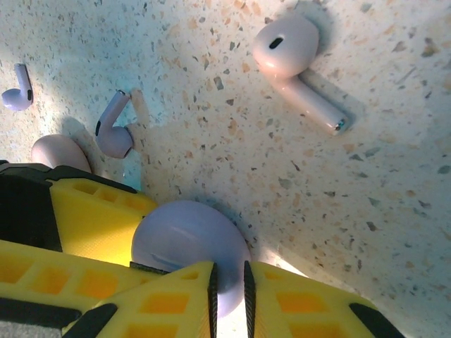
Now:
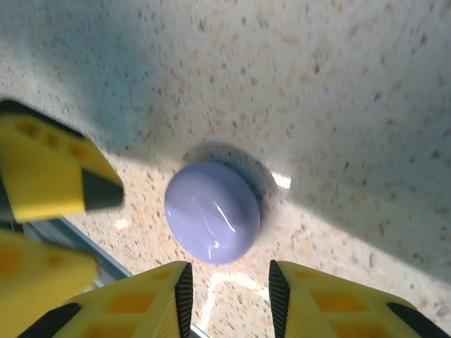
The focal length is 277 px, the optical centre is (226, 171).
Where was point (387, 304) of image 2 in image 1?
on the gripper
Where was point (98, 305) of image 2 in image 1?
on the gripper
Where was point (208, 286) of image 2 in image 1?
out of view
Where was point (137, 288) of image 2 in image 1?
on the gripper
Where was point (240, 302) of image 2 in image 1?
out of view
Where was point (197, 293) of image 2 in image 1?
out of view
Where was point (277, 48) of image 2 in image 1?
out of view
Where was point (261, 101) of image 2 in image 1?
out of view
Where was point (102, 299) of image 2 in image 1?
on the gripper
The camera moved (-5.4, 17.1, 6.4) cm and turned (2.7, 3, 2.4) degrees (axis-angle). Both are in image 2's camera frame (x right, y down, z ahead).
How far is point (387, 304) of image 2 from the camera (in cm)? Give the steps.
Same point in image 1: it moves with the camera, so can't triangulate
Estimated depth ≈ 6.0 cm
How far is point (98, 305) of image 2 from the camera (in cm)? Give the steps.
Same point in image 1: it moves with the camera, so can't triangulate
Estimated depth ≈ 6.2 cm
